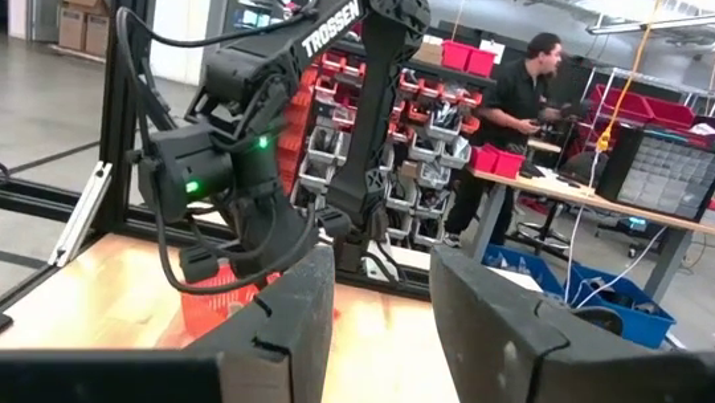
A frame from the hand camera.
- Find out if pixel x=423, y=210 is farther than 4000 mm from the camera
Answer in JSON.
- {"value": false}
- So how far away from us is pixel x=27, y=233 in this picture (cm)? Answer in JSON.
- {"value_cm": 198.6}
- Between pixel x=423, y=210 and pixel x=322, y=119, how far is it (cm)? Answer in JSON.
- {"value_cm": 71.1}
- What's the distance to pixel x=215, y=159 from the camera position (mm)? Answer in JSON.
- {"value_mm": 368}
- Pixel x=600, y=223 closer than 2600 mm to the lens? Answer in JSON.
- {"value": false}
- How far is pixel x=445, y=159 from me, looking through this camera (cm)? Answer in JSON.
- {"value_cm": 214.3}
